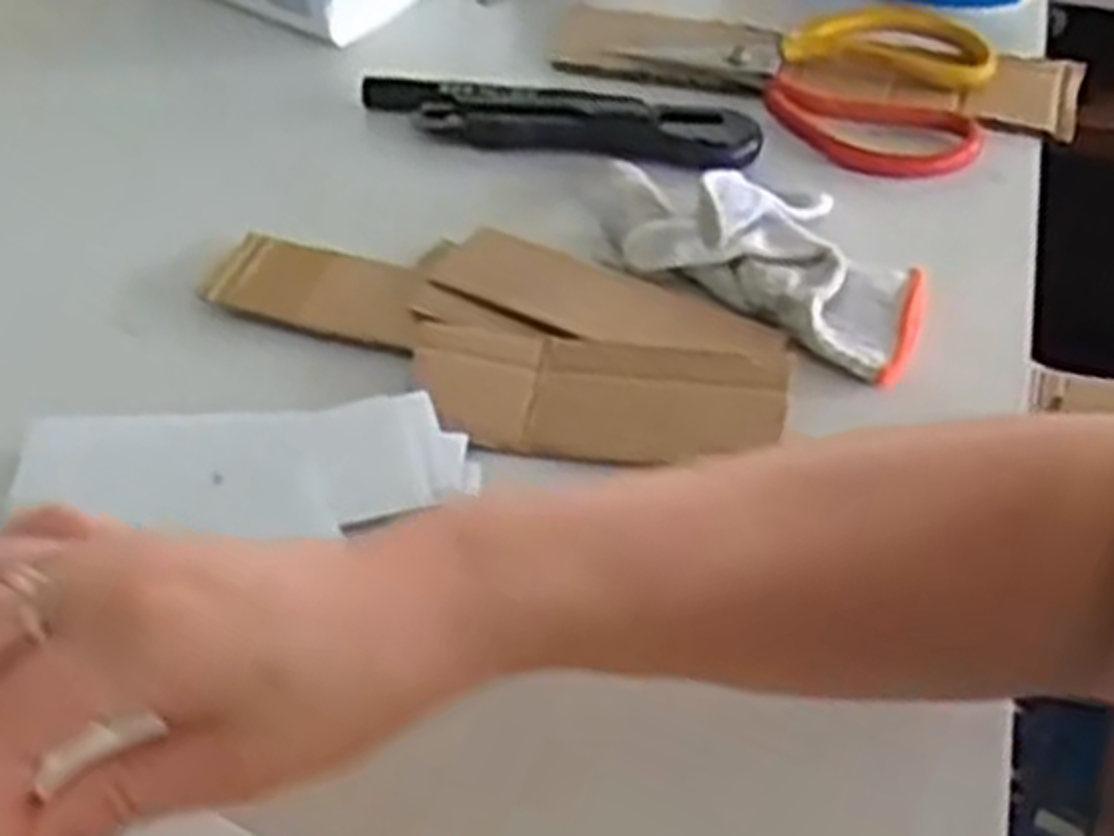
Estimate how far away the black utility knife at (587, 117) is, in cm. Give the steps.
Edge pixels: (361, 102), (763, 144)
True span across the line of sight ~ 18.2 cm
Span in pixels = sqrt((763 - 361)**2 + (144 - 102)**2) = 404 px
Focal length ~ 1440 px
Depth = focal length * true span / span in pixels = 1440 * 18.2 / 404 = 64.9 cm
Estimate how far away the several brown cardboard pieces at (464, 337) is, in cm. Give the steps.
Edge pixels: (219, 261), (780, 438)
True span across the line of sight ~ 22.9 cm
Span in pixels = sqrt((780 - 219)**2 + (438 - 261)**2) = 588 px
Depth = focal length * true span / span in pixels = 1440 * 22.9 / 588 = 56.1 cm
